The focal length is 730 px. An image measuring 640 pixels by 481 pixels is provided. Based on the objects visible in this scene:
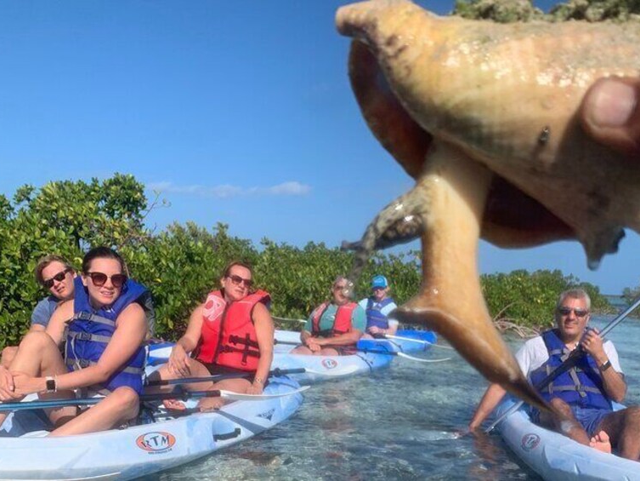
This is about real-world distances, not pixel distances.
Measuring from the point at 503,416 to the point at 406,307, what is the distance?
7462 millimetres

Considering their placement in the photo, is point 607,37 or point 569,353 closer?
point 607,37

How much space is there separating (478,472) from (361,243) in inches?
257

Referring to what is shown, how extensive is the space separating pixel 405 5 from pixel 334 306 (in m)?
11.8

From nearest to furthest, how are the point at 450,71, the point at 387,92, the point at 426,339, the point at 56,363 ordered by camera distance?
the point at 450,71 < the point at 387,92 < the point at 56,363 < the point at 426,339

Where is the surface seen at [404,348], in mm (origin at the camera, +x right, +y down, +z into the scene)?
(1649, 2116, 14395)

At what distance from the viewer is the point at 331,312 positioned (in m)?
12.8

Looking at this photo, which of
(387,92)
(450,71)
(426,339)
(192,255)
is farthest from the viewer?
(426,339)

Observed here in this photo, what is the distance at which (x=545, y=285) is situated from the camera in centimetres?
2569

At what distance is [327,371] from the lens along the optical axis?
11.5m

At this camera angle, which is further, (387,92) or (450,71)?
(387,92)

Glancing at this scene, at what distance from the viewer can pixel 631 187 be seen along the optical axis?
112cm

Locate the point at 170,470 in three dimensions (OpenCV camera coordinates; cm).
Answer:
(-140, 214, 682)

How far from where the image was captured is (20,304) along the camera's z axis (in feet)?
30.7

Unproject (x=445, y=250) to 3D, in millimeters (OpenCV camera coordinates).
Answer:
(201, 16, 1172)

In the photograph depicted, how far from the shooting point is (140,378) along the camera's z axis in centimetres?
608

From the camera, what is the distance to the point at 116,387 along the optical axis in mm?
5951

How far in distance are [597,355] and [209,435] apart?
3.70 metres

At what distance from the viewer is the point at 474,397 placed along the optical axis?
439 inches

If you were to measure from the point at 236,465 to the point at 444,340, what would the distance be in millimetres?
6394

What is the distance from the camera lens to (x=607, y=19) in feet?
3.80

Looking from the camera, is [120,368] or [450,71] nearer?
[450,71]

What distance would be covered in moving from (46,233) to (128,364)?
5.00 meters
